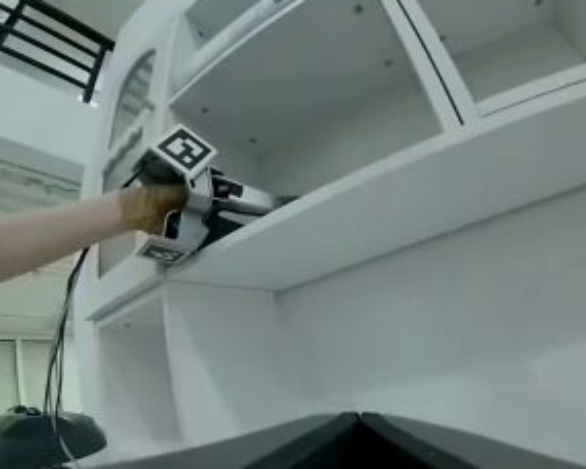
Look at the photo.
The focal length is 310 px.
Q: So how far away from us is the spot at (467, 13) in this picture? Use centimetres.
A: Approximately 39.8 cm.
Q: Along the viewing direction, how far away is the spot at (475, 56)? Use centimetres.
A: Its depth is about 45.8 cm.
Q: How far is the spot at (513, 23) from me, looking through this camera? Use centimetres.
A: That's 40.4 cm.
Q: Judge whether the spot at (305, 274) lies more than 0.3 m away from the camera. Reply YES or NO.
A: YES
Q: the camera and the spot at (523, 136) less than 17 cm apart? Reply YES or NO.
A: NO
